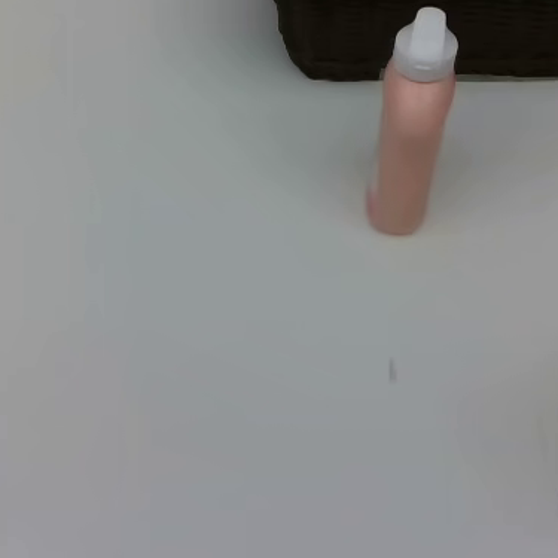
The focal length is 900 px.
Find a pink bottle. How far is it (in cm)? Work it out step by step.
Location: (418, 75)
Edge pixels: (381, 117), (444, 125)
Size in the image = √((444 - 381)² + (125 - 117)²) = 64 px
Real size ≈ 2.9 cm
Distance = focal length · real size / size in the image = 900 · 2.9 / 64 = 40.8 cm
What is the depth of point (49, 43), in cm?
56.5
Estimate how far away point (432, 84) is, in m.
0.394
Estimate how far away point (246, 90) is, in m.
0.540
